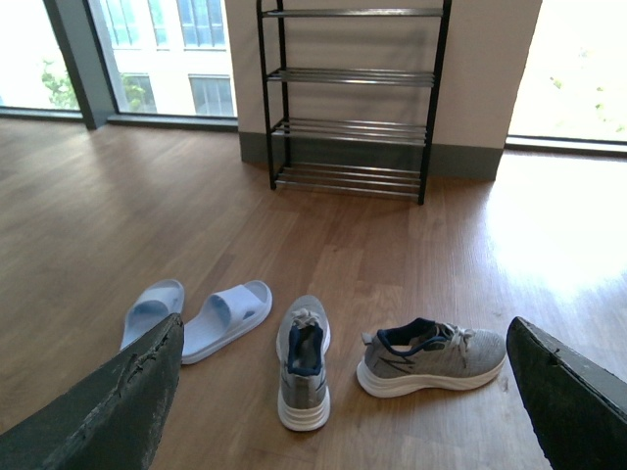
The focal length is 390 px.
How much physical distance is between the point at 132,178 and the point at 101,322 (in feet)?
2.386

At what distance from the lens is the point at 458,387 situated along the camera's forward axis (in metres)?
0.637

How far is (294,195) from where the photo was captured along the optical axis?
1254 millimetres

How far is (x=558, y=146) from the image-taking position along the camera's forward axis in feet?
5.016

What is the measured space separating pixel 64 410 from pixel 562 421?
0.095 meters

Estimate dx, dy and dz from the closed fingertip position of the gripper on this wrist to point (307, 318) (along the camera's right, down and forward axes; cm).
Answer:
(-1.8, 10.5, 53.0)

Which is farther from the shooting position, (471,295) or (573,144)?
(573,144)

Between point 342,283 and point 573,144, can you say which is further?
point 573,144

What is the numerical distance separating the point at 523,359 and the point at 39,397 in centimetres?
79.6

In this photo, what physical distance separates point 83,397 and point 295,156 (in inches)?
55.38

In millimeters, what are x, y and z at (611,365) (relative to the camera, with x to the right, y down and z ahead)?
(527, 223, 684)

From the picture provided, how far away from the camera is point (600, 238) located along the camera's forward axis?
103.5cm

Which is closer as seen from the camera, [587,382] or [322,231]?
[587,382]

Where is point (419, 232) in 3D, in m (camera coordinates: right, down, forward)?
(0.288, -0.019, 1.062)

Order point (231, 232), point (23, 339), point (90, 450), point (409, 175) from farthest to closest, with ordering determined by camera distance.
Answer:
point (409, 175) > point (231, 232) > point (23, 339) > point (90, 450)

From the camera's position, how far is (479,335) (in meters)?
0.649

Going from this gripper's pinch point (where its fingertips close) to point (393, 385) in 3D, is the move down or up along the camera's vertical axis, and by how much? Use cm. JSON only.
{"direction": "down", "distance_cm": 21.8}

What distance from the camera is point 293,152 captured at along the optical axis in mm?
1426

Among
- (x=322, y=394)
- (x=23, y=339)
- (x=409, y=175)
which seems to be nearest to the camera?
(x=322, y=394)

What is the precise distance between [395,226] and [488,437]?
0.604 meters

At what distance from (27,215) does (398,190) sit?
1.147m

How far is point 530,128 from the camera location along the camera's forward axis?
161.5 centimetres

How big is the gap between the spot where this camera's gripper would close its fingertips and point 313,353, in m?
0.519

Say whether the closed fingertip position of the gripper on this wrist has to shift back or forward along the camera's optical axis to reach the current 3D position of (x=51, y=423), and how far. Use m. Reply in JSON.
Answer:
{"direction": "back", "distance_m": 0.038}

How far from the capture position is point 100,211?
117.8 centimetres

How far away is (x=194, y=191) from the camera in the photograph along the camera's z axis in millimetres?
1280

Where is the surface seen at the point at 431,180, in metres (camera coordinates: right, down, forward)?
(0.404, -0.202, 1.337)
